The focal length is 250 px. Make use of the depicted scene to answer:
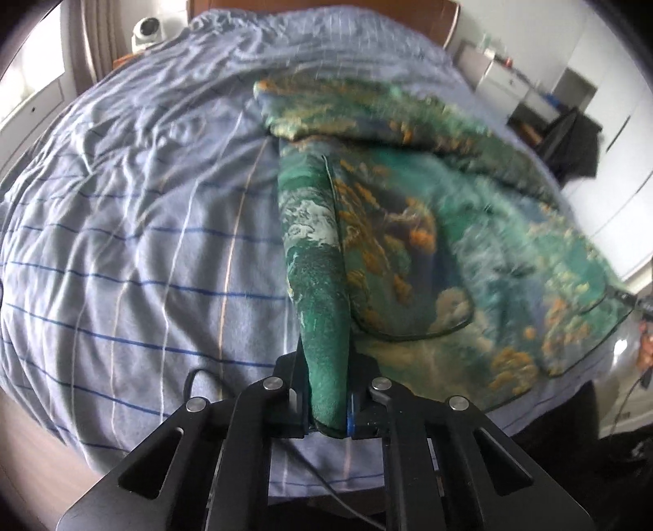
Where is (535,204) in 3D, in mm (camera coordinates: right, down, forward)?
(391, -123, 333)

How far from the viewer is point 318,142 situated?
0.24m

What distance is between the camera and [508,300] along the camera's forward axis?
0.19m

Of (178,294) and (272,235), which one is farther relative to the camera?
(272,235)

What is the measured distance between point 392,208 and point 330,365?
0.17 meters

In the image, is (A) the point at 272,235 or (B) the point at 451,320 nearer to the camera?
(B) the point at 451,320

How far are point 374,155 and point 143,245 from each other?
25.4cm

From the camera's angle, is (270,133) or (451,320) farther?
(270,133)

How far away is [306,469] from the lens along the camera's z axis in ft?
0.45

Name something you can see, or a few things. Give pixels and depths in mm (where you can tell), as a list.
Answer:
- striped bed [143, 228]: 181 mm
- dark chair [571, 138]
- large green garment [408, 228]: 211 mm

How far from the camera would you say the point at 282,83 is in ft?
1.04

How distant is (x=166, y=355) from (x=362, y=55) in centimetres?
108.4

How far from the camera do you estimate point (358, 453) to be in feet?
0.49

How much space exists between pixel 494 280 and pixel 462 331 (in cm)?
7.2

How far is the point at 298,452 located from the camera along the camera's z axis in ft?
0.46

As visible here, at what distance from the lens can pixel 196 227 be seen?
0.617 feet

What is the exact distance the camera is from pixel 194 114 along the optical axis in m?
0.28

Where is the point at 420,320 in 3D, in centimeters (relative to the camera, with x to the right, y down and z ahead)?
(6.8, 3.5, 16.8)
